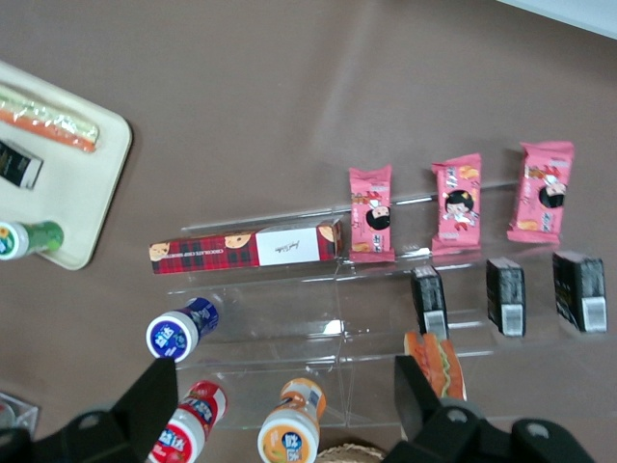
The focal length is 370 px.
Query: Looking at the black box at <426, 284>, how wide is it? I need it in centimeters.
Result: 3.0 centimeters
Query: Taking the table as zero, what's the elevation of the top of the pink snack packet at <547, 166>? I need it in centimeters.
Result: 7.0 centimeters
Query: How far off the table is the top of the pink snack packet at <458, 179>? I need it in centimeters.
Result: 7.0 centimeters
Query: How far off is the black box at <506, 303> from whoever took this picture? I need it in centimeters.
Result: 37.1 centimeters
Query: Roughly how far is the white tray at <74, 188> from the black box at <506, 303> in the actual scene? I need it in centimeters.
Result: 64.8 centimeters
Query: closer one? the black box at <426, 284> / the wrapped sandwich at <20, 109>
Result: The black box
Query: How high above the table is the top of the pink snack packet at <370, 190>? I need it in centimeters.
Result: 6.8 centimeters
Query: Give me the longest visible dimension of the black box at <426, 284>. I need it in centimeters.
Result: 7.3 centimeters
